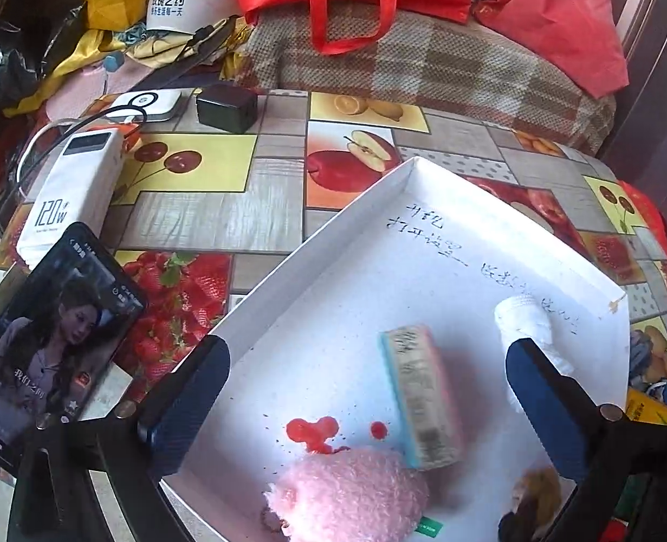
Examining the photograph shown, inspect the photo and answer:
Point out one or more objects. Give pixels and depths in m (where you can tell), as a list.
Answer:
- pink tissue pack (420, 399): 0.157 m
- pink plush toy (349, 508): 0.117 m
- black charger (225, 107): 0.313 m
- white tray (426, 199): 0.297 m
- white power bank (74, 188)
- phone (47, 345)

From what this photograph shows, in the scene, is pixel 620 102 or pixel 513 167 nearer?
pixel 513 167

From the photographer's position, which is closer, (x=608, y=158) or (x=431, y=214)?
(x=431, y=214)

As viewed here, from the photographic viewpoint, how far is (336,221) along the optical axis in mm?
223

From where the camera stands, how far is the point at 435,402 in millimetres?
156

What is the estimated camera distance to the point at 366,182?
0.314 metres

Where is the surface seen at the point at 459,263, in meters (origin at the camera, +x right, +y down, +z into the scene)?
(0.103, -0.005, 0.262)

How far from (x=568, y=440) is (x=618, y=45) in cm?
69.4

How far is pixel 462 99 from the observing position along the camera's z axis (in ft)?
1.649

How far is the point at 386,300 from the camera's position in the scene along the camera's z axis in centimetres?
23.2

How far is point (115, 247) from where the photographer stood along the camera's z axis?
230 millimetres

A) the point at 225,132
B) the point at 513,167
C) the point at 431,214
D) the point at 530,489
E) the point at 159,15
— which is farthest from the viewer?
the point at 159,15

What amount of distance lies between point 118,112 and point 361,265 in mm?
345

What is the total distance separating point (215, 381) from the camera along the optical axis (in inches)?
3.83

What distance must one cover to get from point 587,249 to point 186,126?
0.491m

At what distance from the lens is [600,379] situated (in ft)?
0.656

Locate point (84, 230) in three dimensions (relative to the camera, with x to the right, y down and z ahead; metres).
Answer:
(-0.151, -0.021, 0.159)
